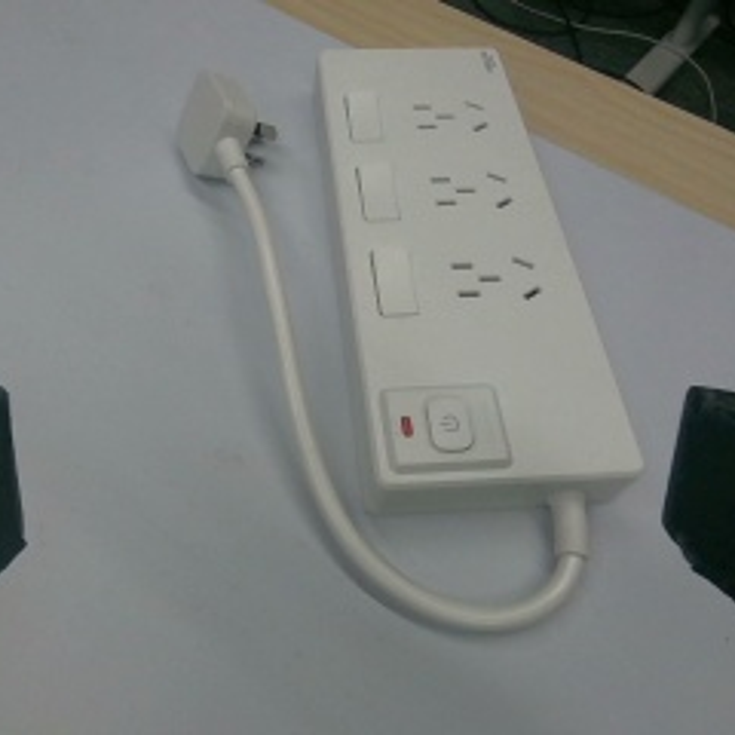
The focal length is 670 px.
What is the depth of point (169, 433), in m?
0.235
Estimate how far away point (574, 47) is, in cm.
140.2
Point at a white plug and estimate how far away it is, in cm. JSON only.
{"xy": [218, 117], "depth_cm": 27.1}
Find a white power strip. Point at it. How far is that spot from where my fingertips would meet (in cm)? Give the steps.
Where the fingertips would meet: pixel (330, 405), depth ≈ 11.2 cm
White power strip: pixel (497, 424), depth ≈ 20.9 cm
Forward = object depth − fingertip depth = 20.9 − 11.2 = 9.7 cm
Right of the fingertips ≈ 6.0 cm
Down from the fingertips ≈ 1.2 cm
Distance = √(forward² + right² + down²) = √(9.7² + 6.0² + 1.2²) = 11.5 cm
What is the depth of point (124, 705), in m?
0.191
